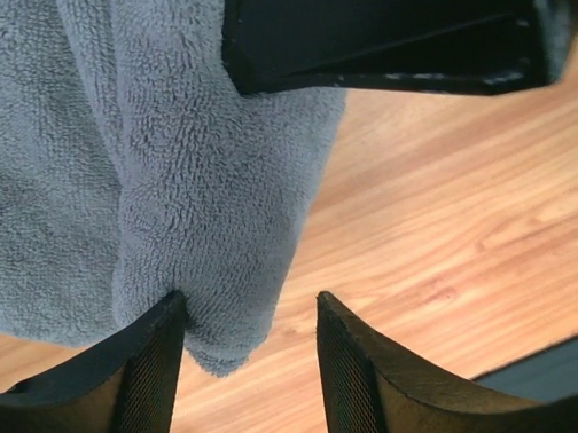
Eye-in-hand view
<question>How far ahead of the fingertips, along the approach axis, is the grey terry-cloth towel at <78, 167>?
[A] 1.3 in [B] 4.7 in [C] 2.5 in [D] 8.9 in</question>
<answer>A</answer>
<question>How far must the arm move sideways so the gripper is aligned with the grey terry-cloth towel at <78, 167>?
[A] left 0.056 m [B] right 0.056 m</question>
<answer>A</answer>
